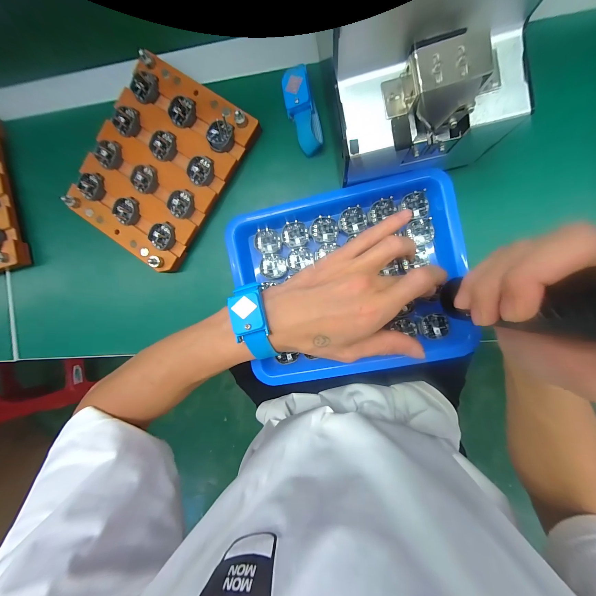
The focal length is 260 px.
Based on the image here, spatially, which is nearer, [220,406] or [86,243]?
[86,243]

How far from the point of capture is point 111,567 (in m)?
0.164

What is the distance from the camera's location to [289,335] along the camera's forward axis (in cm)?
20.0

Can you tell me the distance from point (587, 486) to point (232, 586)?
28.7 centimetres

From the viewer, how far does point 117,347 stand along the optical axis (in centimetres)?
38.4

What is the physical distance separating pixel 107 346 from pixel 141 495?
0.242 metres

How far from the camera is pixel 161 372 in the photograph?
234mm

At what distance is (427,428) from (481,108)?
15.55 inches

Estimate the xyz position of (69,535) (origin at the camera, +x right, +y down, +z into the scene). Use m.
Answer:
(-0.148, 0.154, 0.166)

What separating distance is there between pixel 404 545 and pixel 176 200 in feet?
1.181

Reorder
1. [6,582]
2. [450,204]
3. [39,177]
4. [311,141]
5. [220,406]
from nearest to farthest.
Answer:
[6,582], [450,204], [311,141], [39,177], [220,406]

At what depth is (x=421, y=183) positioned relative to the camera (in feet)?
0.773

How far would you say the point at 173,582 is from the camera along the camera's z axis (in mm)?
161

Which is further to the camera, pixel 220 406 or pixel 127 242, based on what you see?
pixel 220 406

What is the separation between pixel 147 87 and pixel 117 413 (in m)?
0.334

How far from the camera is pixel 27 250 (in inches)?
12.34

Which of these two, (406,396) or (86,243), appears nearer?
(86,243)

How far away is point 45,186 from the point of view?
0.324 meters

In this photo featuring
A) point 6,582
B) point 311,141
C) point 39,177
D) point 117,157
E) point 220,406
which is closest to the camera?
point 6,582

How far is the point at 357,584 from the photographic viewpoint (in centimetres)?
17.0

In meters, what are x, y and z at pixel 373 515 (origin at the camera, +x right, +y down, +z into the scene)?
(0.062, 0.180, 0.212)

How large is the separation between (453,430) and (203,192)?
49.9cm

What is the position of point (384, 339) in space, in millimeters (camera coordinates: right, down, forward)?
(72, 34, 212)
